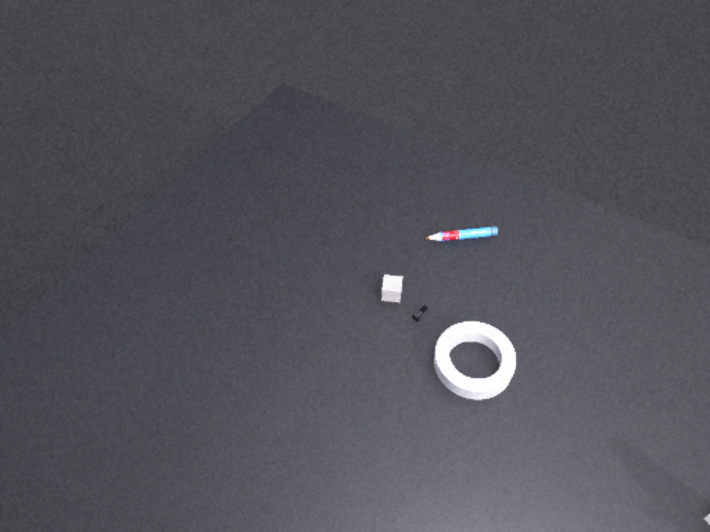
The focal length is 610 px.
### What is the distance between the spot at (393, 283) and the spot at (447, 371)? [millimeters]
168

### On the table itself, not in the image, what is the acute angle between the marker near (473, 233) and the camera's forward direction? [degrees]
83

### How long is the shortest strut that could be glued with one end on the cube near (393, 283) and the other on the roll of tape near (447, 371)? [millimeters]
92

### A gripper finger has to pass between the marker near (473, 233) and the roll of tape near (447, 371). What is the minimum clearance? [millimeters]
176

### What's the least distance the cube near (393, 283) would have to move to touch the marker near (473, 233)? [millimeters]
107

